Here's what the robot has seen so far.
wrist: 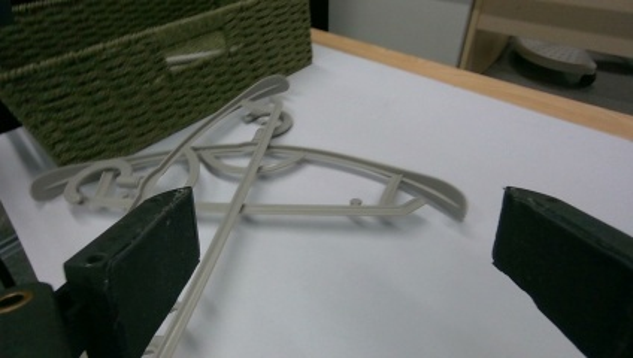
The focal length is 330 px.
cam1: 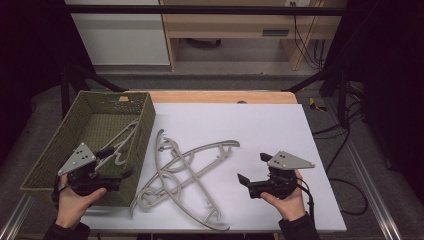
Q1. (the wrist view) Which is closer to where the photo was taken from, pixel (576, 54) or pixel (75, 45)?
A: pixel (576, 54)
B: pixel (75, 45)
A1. B

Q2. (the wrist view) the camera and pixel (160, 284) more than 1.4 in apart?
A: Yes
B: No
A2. A

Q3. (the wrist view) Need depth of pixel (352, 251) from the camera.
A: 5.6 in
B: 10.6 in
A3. B

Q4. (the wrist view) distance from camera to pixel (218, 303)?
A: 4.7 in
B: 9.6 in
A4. B

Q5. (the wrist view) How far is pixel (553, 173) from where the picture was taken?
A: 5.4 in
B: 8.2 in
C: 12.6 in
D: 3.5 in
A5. C

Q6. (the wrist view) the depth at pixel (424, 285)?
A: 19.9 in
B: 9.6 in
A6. B

